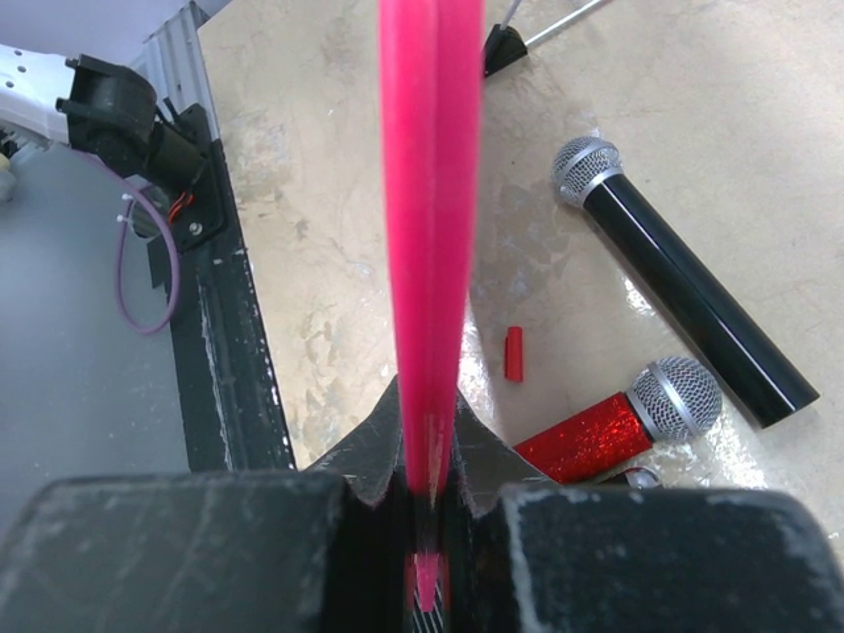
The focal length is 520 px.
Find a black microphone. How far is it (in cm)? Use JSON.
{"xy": [769, 385], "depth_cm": 29.2}
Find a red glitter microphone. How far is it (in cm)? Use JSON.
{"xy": [673, 401], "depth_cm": 29.4}
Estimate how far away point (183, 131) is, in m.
0.62
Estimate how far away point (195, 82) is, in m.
0.66
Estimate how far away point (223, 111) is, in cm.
62.1
